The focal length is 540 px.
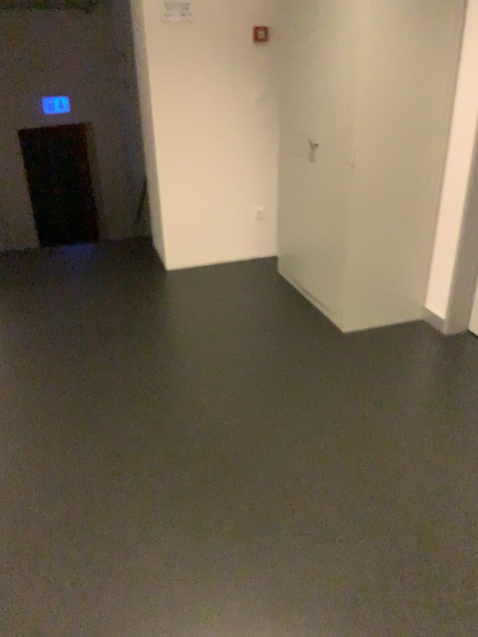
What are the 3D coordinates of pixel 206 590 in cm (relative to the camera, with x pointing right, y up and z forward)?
(-9, -81, 156)

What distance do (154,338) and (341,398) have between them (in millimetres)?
1093

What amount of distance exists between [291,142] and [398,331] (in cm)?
131

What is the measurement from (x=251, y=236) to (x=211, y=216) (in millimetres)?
355

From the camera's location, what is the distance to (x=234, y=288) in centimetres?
356

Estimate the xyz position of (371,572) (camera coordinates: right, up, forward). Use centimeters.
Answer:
(40, -78, 160)

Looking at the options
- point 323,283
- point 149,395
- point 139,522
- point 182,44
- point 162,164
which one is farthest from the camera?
point 162,164

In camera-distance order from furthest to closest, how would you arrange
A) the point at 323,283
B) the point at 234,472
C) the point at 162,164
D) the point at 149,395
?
the point at 162,164
the point at 323,283
the point at 149,395
the point at 234,472

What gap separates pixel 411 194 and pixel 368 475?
1.49 m

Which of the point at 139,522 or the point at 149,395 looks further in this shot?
the point at 149,395

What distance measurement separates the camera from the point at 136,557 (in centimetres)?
166

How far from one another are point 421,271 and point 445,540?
1622 mm

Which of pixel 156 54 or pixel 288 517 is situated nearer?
pixel 288 517

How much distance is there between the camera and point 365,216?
2725 millimetres

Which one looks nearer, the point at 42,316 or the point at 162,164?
the point at 42,316

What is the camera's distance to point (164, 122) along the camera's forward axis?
11.5 ft

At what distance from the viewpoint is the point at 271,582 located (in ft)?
5.16

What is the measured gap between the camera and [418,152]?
2.67 m

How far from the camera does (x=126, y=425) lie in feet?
7.44

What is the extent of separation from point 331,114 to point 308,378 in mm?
1342

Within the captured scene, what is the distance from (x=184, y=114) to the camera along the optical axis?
3527 millimetres

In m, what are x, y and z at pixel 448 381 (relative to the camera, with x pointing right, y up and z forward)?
(1.00, -0.33, 2.54)

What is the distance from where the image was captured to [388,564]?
163cm
